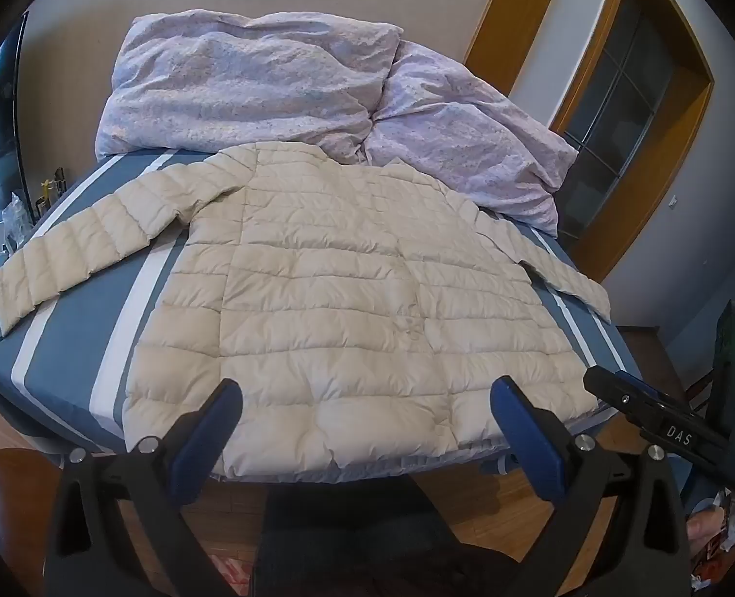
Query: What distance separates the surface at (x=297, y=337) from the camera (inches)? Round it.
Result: 10 inches.
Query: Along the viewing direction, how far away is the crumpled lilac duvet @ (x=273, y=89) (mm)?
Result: 469 millimetres.
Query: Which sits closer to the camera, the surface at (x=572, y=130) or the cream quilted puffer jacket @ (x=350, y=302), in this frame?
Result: The cream quilted puffer jacket @ (x=350, y=302).
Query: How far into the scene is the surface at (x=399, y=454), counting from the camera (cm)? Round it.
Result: 21 centimetres.
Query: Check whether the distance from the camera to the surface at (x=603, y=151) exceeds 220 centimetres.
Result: No.
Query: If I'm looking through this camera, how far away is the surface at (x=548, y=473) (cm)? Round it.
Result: 6 centimetres.
